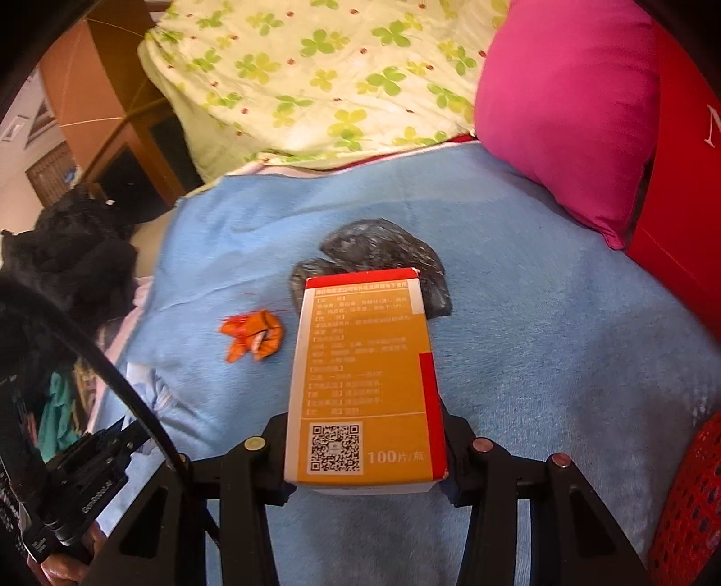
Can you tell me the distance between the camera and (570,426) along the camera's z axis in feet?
0.421

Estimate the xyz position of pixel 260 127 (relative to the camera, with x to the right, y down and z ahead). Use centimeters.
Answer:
(-26.6, -48.5, 54.7)

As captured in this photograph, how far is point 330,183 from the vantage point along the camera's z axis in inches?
18.54

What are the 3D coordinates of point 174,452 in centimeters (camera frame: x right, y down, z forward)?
(-5.4, 3.8, 5.8)

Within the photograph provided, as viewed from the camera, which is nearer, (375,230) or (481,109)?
(375,230)

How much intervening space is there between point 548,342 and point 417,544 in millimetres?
157

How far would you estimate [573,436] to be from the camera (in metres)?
0.124

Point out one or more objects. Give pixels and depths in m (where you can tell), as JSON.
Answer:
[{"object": "red basket", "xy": [689, 509]}, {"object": "box", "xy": [362, 378], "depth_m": 0.083}]

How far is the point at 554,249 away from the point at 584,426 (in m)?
0.165

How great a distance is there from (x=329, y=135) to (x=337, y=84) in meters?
0.185

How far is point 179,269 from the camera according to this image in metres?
0.448

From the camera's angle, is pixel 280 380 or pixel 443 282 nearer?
pixel 443 282

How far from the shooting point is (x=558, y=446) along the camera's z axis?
125 millimetres

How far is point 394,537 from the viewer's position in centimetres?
12.3

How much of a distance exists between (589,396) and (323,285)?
180 millimetres

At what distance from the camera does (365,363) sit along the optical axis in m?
0.086

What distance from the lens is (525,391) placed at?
0.152 m

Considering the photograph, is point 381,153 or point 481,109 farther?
point 381,153
